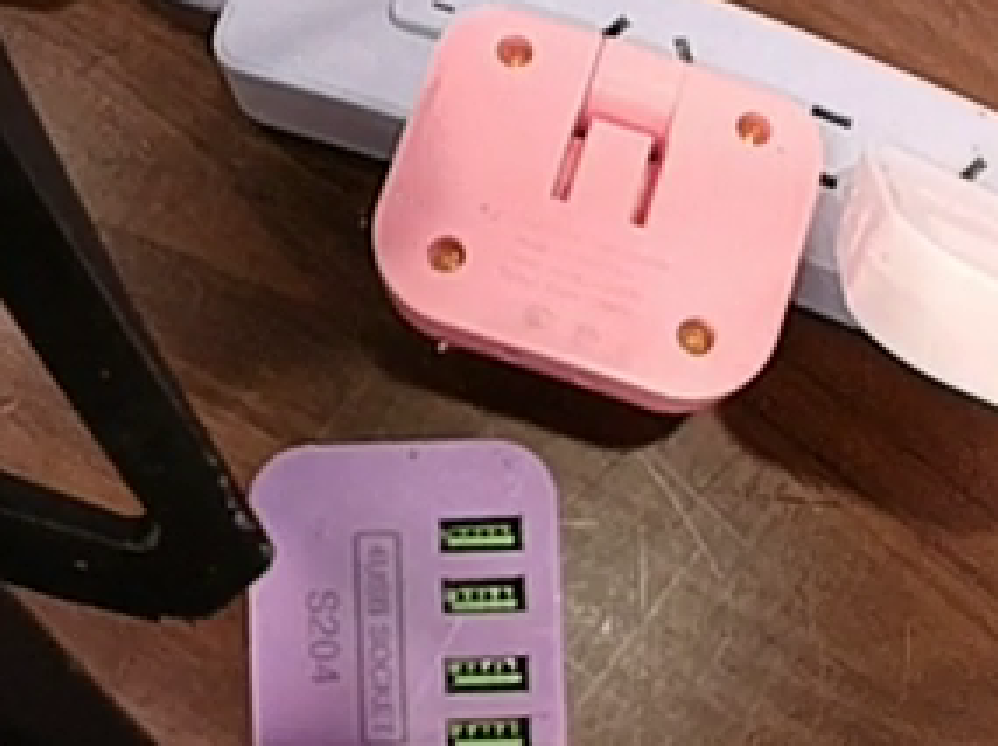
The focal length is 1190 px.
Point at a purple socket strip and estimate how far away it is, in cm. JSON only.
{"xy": [407, 621], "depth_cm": 18.3}
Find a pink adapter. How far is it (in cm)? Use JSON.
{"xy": [593, 218], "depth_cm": 17.6}
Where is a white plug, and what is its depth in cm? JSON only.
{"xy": [996, 299], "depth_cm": 13.9}
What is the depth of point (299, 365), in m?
0.22
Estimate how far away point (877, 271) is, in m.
0.15
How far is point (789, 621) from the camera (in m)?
0.21
